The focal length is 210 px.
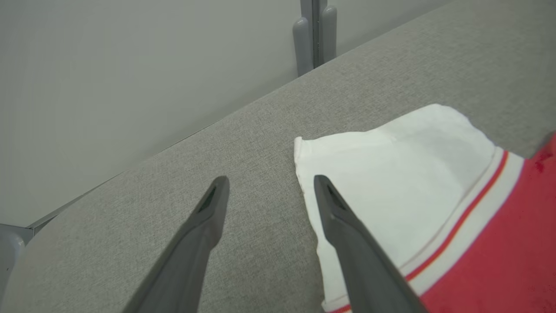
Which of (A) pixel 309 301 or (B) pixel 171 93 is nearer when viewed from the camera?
(A) pixel 309 301

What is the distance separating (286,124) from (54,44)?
393 mm

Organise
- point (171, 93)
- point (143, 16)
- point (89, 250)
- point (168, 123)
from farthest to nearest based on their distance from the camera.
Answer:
point (168, 123), point (171, 93), point (143, 16), point (89, 250)

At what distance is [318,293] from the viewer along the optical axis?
14.2 centimetres

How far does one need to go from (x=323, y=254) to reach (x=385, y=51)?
22.1 cm

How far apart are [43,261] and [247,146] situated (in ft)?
0.803

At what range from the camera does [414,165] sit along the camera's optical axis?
16.1 centimetres

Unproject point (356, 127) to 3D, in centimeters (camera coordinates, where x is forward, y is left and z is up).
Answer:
(19.0, -7.0, 3.5)

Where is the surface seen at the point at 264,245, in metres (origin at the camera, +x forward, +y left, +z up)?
(0.162, 0.010, -0.060)

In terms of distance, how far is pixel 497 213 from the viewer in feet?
0.440

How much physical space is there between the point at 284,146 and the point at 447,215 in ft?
0.437

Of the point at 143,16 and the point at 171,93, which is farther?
the point at 171,93

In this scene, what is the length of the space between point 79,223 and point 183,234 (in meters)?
0.232

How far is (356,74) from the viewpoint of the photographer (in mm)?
222

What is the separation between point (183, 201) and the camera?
19.6 cm

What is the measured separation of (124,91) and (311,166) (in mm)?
435

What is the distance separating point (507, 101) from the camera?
0.170 m

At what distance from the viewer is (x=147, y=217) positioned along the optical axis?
0.198 m

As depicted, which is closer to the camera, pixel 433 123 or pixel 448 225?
pixel 448 225

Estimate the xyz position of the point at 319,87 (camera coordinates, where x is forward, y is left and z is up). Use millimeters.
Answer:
(226, -45, 85)

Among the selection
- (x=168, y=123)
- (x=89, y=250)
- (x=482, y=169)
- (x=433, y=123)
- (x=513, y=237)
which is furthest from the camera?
(x=168, y=123)

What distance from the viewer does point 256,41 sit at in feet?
1.545

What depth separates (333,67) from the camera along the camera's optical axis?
0.777 feet
